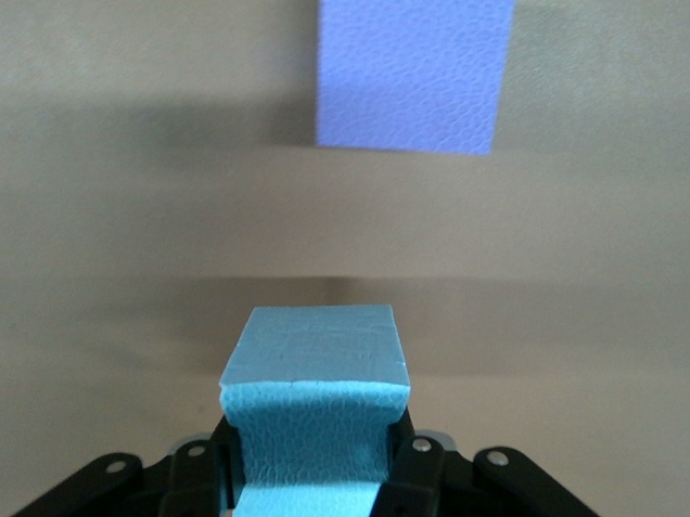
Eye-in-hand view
Q: Compare the depth of the surface at column 112, row 163 and the purple block at column 416, row 68; which is closer to the camera?
A: The purple block at column 416, row 68.
Q: Which object lies further away from the lens, the blue block at column 316, row 377 or the surface at column 662, row 298?
A: The surface at column 662, row 298.
Q: Length of the straight line joining the surface at column 184, row 44 and the purple block at column 416, row 68?
A: 105 millimetres.
Q: If you stretched a string from the surface at column 113, row 376 straight to the blue block at column 316, row 377, how long would it be?
A: 166 millimetres.
Q: Could you estimate how far the surface at column 98, row 24 is from the camera?
A: 171 millimetres.
Q: The surface at column 112, row 163 from the surface at column 98, row 24, distance?
A: 56 millimetres.
Q: Say the depth of the surface at column 199, row 326.
A: 223 millimetres.
